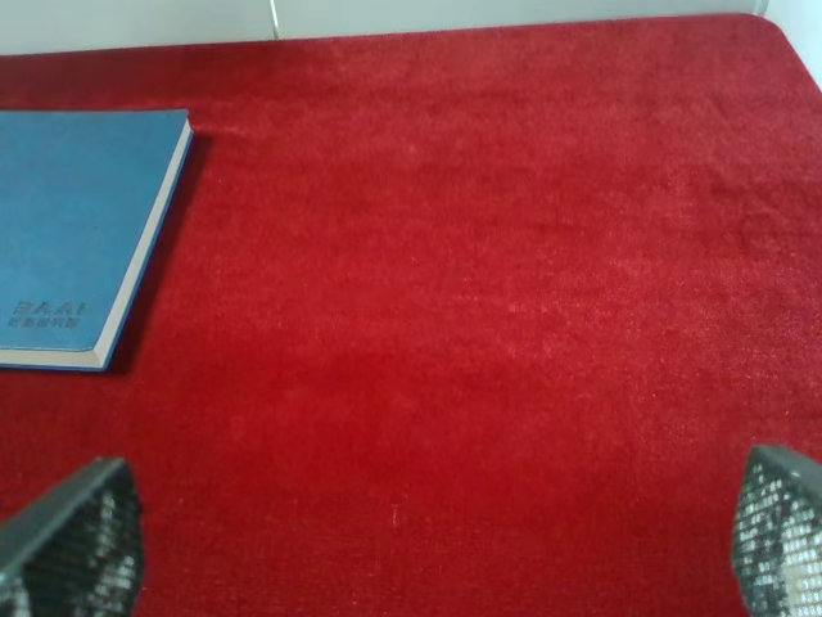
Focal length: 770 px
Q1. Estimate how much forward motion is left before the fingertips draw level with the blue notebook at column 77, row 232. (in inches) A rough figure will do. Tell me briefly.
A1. Approximately 14in.

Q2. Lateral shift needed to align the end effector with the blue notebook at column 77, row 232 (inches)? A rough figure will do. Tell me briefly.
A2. From here, 8in to the left.

